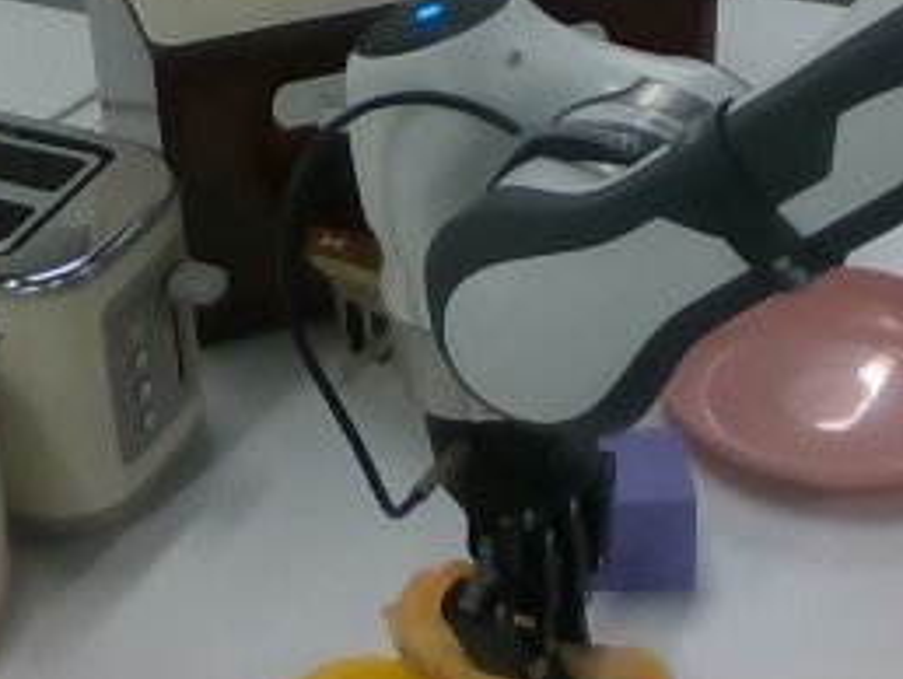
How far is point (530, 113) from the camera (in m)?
0.853
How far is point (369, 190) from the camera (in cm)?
89.1
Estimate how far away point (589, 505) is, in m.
1.027
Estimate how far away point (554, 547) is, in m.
0.971
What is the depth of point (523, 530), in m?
0.962
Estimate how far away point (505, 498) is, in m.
0.940
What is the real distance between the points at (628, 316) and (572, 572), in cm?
29.4
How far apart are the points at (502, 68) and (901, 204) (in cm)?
19.8
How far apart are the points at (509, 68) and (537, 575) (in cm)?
25.9
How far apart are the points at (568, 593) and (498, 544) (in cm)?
8.8
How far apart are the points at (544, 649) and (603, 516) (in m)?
0.076
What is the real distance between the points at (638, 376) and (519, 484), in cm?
18.8
